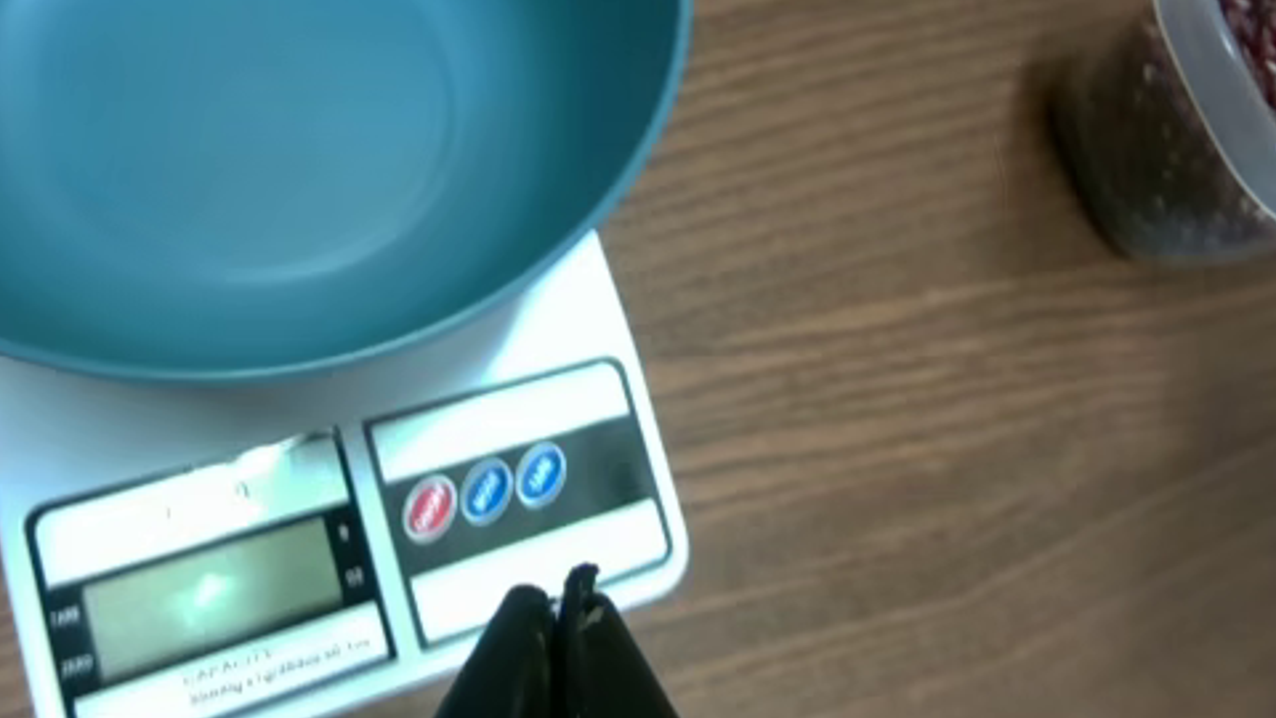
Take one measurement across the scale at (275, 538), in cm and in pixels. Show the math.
Real size ~ 15.1 cm
Edges: (5, 578), (658, 440)
Apparent size = sqrt((658 - 5)**2 + (578 - 440)**2) = 667 px
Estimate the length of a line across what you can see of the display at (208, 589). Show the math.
Real size ~ 2.0 cm
Edges: (197, 552), (225, 641)
Apparent size = sqrt((225 - 197)**2 + (641 - 552)**2) = 93 px
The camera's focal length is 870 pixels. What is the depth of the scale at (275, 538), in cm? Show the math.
Distance = focal length * real size / apparent size = 870 * 15.1 / 667 = 19.7 cm
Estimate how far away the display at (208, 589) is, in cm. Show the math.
Distance = focal length * real size / apparent size = 870 * 2.0 / 93 = 18.7 cm
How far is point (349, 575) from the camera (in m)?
0.20
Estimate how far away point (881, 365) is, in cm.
27.2
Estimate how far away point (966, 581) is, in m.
0.26
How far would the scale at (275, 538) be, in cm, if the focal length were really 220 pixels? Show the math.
Distance = focal length * real size / apparent size = 220 * 15.1 / 667 = 5.0 cm
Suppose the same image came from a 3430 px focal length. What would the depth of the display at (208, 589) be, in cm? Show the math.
Distance = focal length * real size / apparent size = 3430 * 2.0 / 93 = 73.8 cm
